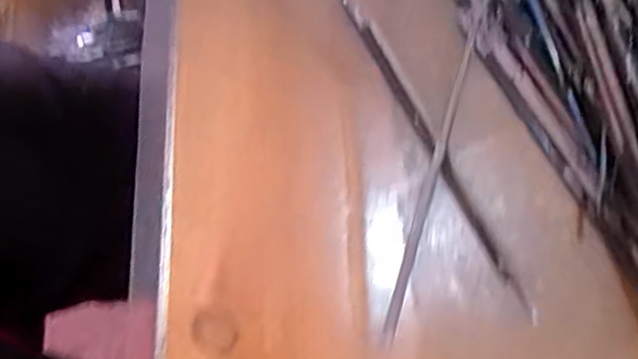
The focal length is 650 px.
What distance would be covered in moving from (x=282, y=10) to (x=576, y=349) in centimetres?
22.0

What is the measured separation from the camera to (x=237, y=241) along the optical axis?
30.4 centimetres

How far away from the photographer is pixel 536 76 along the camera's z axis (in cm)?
31.4

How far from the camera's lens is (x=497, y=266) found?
0.939ft

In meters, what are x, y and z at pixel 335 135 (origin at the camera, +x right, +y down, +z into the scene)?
(0.008, -0.022, 0.321)

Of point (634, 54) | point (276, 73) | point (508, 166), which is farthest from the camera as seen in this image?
point (276, 73)

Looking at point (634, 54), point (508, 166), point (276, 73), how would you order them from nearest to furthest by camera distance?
point (634, 54) < point (508, 166) < point (276, 73)

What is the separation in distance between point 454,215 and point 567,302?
61mm

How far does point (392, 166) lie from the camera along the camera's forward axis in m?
0.306

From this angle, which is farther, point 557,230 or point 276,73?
point 276,73

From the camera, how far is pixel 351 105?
1.065 feet

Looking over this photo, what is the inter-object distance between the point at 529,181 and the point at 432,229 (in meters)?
0.053

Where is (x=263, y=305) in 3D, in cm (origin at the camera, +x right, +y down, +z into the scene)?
(-2.4, 5.5, 28.6)

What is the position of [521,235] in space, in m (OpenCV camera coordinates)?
(0.092, 0.025, 0.290)

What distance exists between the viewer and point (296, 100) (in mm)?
334

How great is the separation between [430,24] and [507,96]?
0.056 metres

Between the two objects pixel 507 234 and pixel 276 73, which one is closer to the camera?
pixel 507 234

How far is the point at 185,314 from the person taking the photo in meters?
0.288

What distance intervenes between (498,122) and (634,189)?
73mm

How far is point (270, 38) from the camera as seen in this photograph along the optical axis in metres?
0.346

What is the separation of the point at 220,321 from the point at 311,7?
0.549ft

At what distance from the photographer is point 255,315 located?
0.285 meters

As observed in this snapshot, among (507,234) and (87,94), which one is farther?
(87,94)
